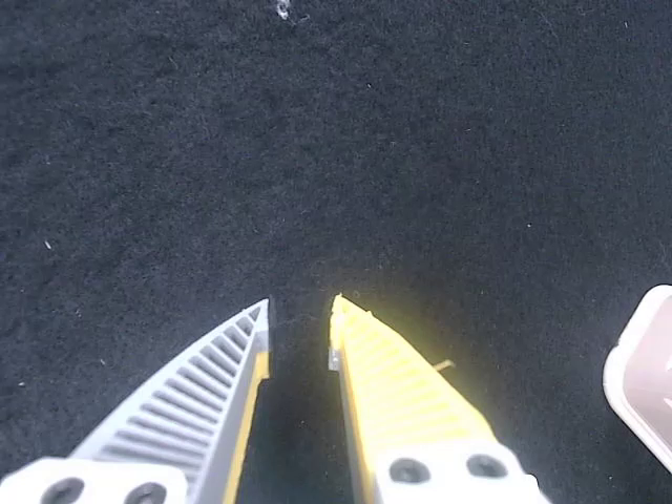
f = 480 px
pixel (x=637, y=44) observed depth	10.2 inches
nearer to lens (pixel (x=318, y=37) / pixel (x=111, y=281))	Pixel (x=111, y=281)
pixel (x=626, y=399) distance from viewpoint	8.5 inches
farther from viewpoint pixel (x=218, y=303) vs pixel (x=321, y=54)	Pixel (x=321, y=54)
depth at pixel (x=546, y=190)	8.8 inches
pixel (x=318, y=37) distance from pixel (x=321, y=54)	0.3 inches
